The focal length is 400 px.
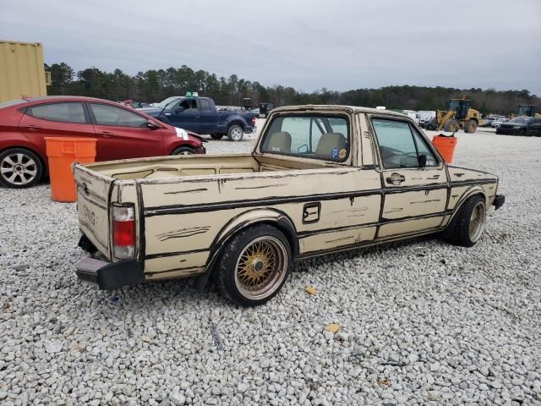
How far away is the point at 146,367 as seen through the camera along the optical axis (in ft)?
7.98

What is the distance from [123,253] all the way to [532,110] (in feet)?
158

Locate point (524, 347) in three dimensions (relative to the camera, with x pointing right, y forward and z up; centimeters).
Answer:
(179, 280, -102)

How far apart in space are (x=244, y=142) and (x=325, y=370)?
14678 mm

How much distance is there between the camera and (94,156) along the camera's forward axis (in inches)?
229

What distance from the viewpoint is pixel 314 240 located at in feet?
11.2

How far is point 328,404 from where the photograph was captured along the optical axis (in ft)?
7.24

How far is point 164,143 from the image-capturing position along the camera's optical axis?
295 inches

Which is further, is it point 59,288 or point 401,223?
point 401,223

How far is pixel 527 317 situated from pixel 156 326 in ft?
9.62

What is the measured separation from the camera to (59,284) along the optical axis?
3.39 m

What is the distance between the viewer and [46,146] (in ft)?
19.0

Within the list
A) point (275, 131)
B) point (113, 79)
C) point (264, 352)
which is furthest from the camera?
point (113, 79)

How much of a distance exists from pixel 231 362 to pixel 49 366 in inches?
43.0

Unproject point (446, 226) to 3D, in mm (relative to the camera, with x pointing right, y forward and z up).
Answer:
(2086, 4695, -275)

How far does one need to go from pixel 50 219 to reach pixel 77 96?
8.97ft

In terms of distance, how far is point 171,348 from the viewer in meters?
2.63

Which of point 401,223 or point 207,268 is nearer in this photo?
point 207,268

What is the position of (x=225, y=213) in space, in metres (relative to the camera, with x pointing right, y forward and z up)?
(-0.32, 2.84, -0.08)

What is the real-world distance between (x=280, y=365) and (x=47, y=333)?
160 centimetres

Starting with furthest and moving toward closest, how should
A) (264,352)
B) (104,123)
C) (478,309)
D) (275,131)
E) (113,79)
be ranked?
(113,79) → (104,123) → (275,131) → (478,309) → (264,352)

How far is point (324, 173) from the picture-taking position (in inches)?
133

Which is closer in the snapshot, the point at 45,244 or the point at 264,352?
the point at 264,352
